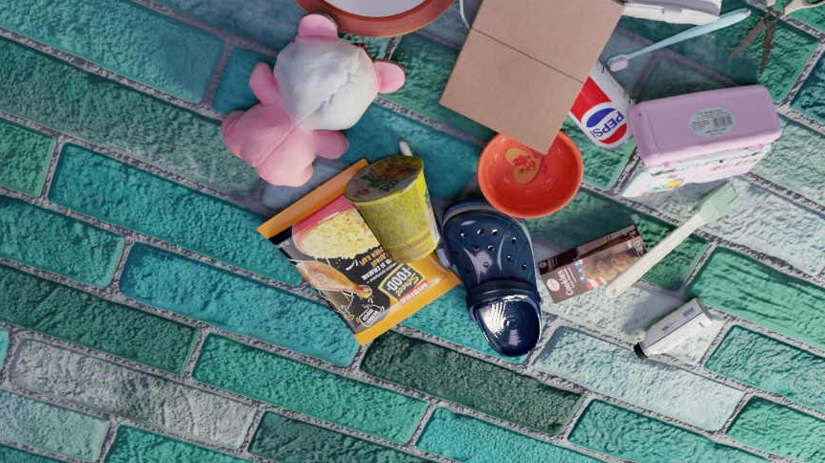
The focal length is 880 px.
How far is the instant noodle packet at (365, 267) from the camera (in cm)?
113.1
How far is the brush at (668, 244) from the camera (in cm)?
114.6
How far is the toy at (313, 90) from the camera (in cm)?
101.1
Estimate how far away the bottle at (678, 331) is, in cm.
122.3
